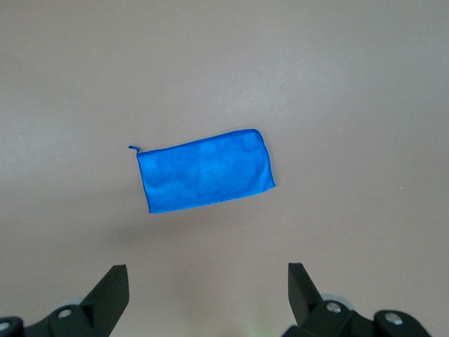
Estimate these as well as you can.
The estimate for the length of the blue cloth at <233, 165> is 297 millimeters.
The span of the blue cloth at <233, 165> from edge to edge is 152 millimeters.
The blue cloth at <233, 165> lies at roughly 627 millimeters from the camera.
